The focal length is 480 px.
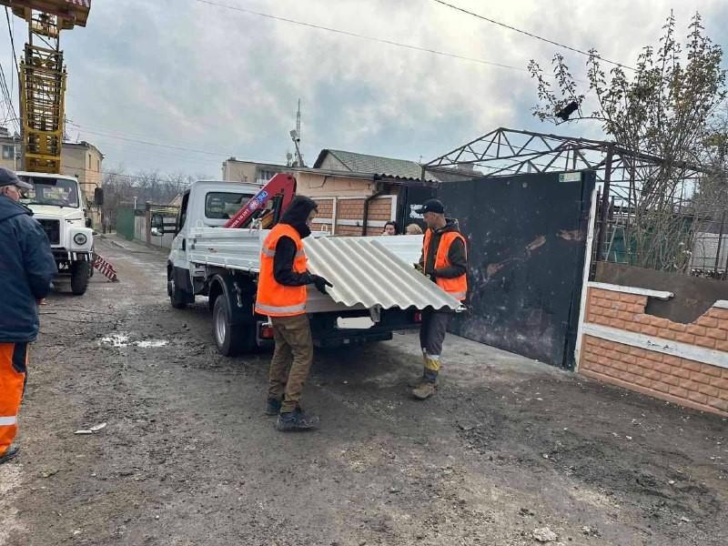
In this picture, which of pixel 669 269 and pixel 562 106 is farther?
pixel 562 106

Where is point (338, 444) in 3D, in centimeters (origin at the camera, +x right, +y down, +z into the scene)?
(-19, 128, 360)

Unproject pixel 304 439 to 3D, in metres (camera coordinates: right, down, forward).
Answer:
(-0.45, 1.27, 3.66)

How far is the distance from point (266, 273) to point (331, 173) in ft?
26.1

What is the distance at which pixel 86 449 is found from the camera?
335 cm

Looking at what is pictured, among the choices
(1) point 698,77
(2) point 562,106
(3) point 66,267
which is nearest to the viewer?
(1) point 698,77

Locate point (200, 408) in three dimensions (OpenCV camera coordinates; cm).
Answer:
(-143, 118, 421)

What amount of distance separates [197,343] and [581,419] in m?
4.64

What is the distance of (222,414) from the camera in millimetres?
4082

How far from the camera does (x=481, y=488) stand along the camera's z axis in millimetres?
3066

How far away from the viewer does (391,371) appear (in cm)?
543

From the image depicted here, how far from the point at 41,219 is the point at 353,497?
29.5 ft

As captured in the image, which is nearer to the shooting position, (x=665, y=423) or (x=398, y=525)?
(x=398, y=525)

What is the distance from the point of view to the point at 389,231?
798 cm

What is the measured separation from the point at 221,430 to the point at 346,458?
1.05 metres

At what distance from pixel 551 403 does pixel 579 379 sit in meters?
1.02

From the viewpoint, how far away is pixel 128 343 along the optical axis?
6.25 meters

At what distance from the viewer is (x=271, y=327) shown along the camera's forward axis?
4.21 m

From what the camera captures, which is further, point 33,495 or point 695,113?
point 695,113

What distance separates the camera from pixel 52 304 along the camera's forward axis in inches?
340

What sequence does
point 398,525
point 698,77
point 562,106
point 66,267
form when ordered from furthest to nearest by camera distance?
point 66,267, point 562,106, point 698,77, point 398,525

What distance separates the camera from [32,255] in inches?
122

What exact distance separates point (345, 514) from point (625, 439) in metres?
2.50
